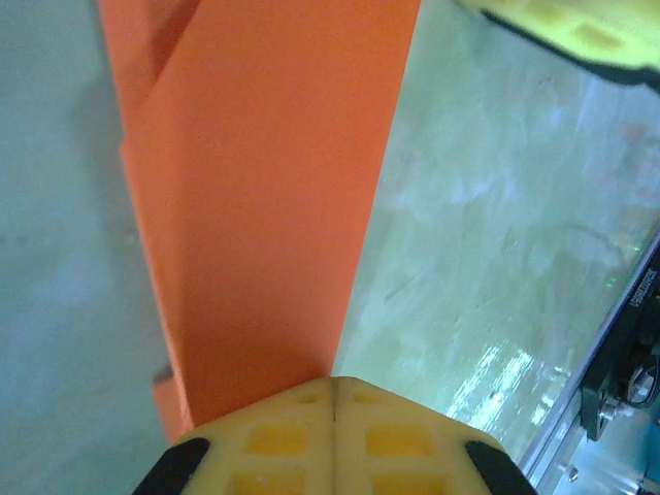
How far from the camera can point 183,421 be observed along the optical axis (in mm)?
71

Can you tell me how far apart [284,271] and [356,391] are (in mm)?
29

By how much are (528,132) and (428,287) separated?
0.065 m

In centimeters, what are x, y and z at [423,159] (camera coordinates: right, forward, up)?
(2.3, 9.9, 2.2)

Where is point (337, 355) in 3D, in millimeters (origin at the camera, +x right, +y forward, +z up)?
(2, 95, -25)

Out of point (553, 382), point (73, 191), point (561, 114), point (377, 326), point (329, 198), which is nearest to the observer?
point (73, 191)

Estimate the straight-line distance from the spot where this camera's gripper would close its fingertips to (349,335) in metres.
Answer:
0.010

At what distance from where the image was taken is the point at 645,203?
26.5 cm

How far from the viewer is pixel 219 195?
2.52 inches

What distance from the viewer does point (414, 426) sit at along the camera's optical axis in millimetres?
70

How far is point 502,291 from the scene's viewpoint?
14.7 cm

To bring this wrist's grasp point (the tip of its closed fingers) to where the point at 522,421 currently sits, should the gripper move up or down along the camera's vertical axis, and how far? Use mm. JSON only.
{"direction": "down", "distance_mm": 56}

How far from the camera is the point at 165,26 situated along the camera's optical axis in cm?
5.4

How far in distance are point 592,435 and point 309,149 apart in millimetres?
328

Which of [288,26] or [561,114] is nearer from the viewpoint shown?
[288,26]

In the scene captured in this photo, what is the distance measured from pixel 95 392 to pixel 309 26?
0.067 m

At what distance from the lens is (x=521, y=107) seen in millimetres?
126

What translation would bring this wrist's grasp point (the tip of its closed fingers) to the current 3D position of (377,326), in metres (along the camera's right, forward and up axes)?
(0.011, 0.007, 0.010)

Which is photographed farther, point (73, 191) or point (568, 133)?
point (568, 133)

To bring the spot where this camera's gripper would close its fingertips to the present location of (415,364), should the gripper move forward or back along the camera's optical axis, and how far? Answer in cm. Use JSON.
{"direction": "forward", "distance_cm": 2.3}

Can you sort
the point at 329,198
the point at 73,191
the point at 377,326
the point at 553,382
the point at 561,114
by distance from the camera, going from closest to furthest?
the point at 73,191, the point at 329,198, the point at 377,326, the point at 561,114, the point at 553,382

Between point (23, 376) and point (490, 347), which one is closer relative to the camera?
point (23, 376)

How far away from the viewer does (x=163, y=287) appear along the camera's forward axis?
62 millimetres

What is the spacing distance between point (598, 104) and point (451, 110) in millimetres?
110

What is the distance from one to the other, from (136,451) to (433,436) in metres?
0.049

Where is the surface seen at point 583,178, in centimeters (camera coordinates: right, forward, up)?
(11.1, 17.7, 3.0)

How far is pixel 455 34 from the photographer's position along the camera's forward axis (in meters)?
0.097
